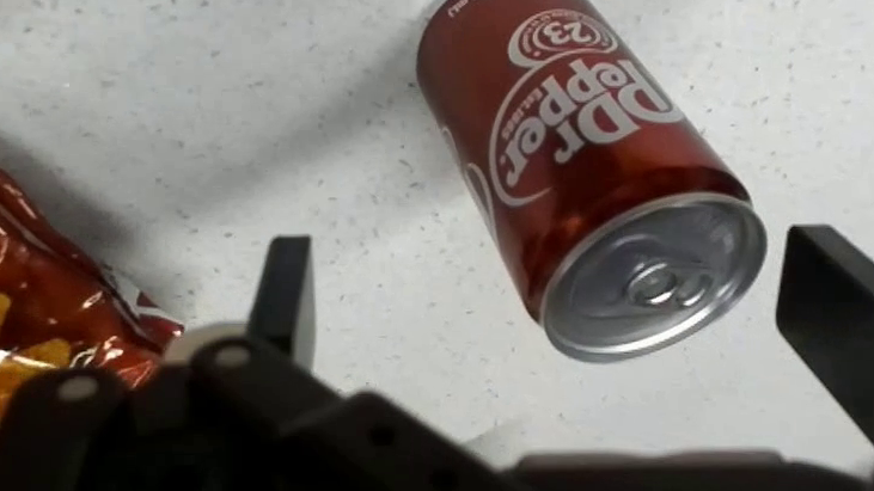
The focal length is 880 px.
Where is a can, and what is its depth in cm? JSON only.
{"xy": [611, 200], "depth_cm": 18.2}
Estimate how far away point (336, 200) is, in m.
0.299
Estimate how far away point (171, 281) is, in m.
0.305
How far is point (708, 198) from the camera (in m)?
0.185
